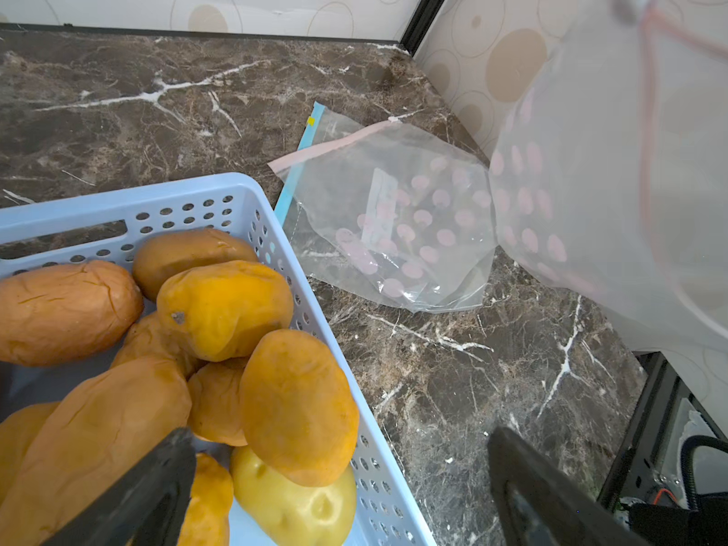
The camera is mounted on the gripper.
Question: What is the direct line distance between the point at column 65, row 412 and the point at column 174, row 473, in mm?
Answer: roughly 88 mm

Question: Could you check which is nearer to the camera, the point at column 167, row 293 or the point at column 174, row 473?
Answer: the point at column 174, row 473

Question: Checking: how far is the point at column 65, row 412 from my camera right now, in mm?
Answer: roughly 122 mm

Question: distance from camera to the point at column 299, row 348, in mm?
Answer: roughly 164 mm

Question: What distance is there between the point at column 167, row 293 and the point at column 198, row 272, in mm?
Answer: roughly 20 mm

Question: Guess how far the point at column 174, row 175 is from the lens. (Unit: mm)
Answer: roughly 294 mm

Question: Tell me the distance from the camera to the point at column 198, row 272. (Unit: mm)
Answer: roughly 175 mm

Question: Next, the distance between the point at column 109, row 47 and the point at column 174, row 175. (Unit: mm)
Answer: roughly 176 mm

